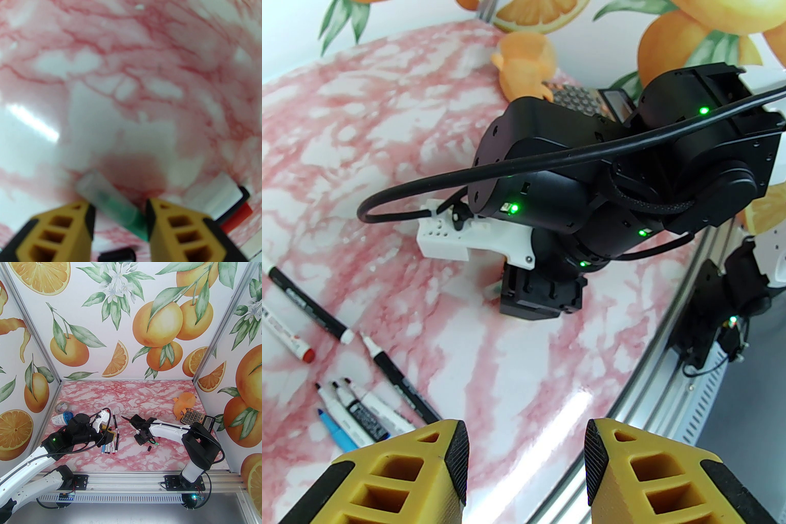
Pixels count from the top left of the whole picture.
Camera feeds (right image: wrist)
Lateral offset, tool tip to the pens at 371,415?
122mm to the left or so.
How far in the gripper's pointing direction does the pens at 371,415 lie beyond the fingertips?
About 109mm.
